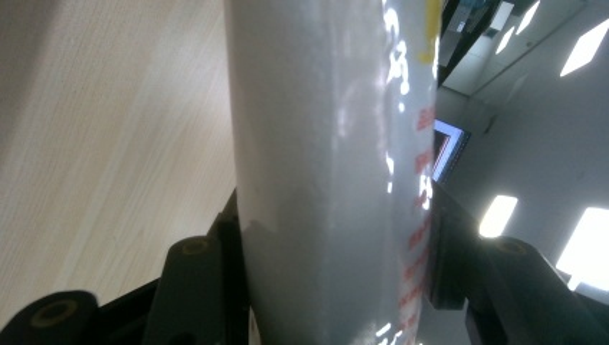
| the surface at <526, 134> depth | 3.6 meters |
| estimated 3D distance, the surface at <456, 105> to the surface at <150, 157> | 4.9 meters |
| the surface at <141, 26> camera depth | 0.2 meters |
| the surface at <514, 168> depth | 3.6 meters |
| closer: the surface at <456, 105> or the surface at <88, 128> | the surface at <88, 128> |
| the surface at <150, 157> vs the surface at <588, 282> nearer camera | the surface at <150, 157> |
